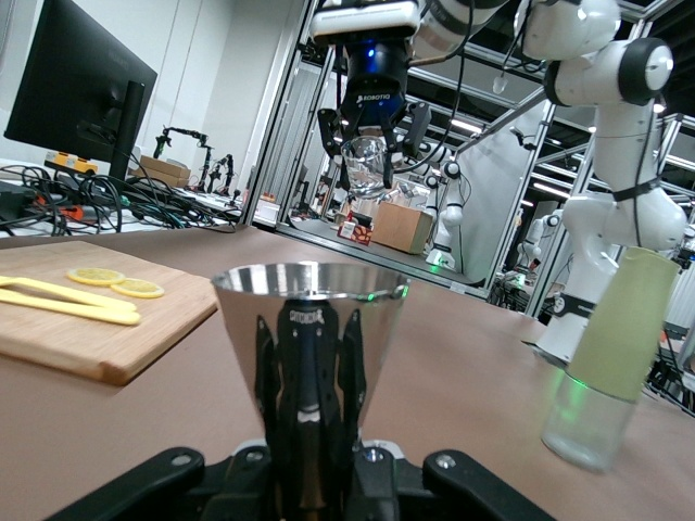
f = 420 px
From the viewpoint of this photo, the metal cup at pixel (310,347) is 3 in away.
From the viewpoint of this photo, the spot at pixel (224,479) is 4 in away.
Seen from the camera, the spot at pixel (590,440) lies at a depth of 17 in.
The estimated depth of the spot at pixel (353,165) from the camera is 22 in.
Of the spot at pixel (572,216) and the spot at pixel (223,386), the camera is closer to the spot at pixel (223,386).
In this image, the depth of the spot at pixel (348,55) is roughly 19 in.
The estimated depth of the spot at pixel (586,200) from the camera is 37 in.
The 3D distance between the metal cup at pixel (310,347) and the spot at pixel (572,216) comes to 40 in.
